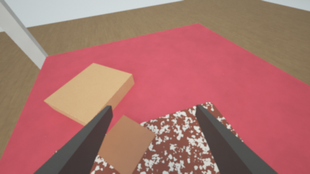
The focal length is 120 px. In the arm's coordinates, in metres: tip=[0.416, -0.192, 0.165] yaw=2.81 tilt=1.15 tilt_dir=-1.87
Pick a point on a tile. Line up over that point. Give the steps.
Tile: at (126, 145)
Where the gripper would land, going straight down: (159, 154)
Error right in the image ≈ -0.066 m
Error up in the image ≈ 0.017 m
Image right, in the arm's axes = (cos(yaw), sin(yaw)) = (cos(2.81), sin(2.81)) = (-0.946, 0.326)
Image up, in the arm's axes = (-sin(yaw), cos(yaw)) = (-0.326, -0.946)
Move = error right × image right + error up × image up = -0.066 × (-0.946, 0.326) + 0.017 × (-0.326, -0.946) = (0.057, -0.038) m
Goal = tip + move = (0.416, -0.192) + (0.057, -0.038) = (0.473, -0.230) m
Length of the move = √(0.057² + (-0.038)²) = 0.069 m
Lined up before moving (within 0.02 m)? 0.069 ≥ 0.02, so no
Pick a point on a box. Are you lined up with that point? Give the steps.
Box: at (91, 93)
Where the gripper would land, going straight down: (159, 154)
Error right in the image ≈ -0.165 m
Error up in the image ≈ 0.135 m
Image right, in the arm's axes = (cos(yaw), sin(yaw)) = (cos(2.81), sin(2.81)) = (-0.946, 0.326)
Image up, in the arm's axes = (-sin(yaw), cos(yaw)) = (-0.326, -0.946)
Move = error right × image right + error up × image up = -0.165 × (-0.946, 0.326) + 0.135 × (-0.326, -0.946) = (0.112, -0.181) m
Goal = tip + move = (0.416, -0.192) + (0.112, -0.181) = (0.528, -0.373) m
Length of the move = √(0.112² + (-0.181)²) = 0.213 m
Lined up (within 0.02 m)? 0.213 ≥ 0.02, so no
